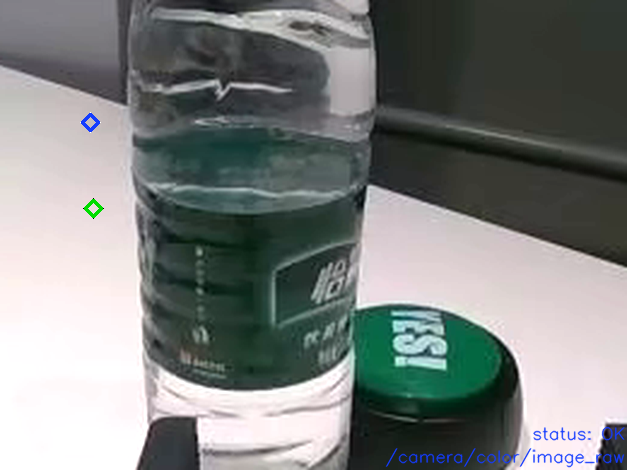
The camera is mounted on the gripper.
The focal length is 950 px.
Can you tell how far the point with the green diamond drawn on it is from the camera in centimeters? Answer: Its depth is about 50.3 cm.
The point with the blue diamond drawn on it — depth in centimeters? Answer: Looks like 61.5 cm.
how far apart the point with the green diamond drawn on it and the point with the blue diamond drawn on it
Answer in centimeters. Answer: 12.9 cm
